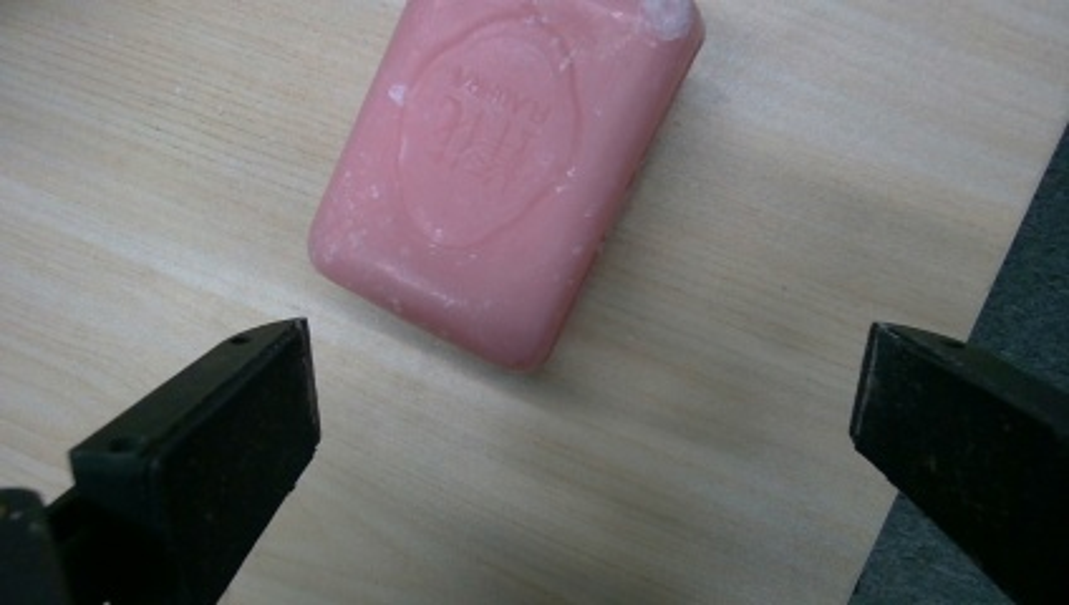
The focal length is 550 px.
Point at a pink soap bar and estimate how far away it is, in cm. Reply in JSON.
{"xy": [505, 172], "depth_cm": 10.0}
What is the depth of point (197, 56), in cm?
13.8
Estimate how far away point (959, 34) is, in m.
0.12
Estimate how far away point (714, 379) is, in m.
0.13
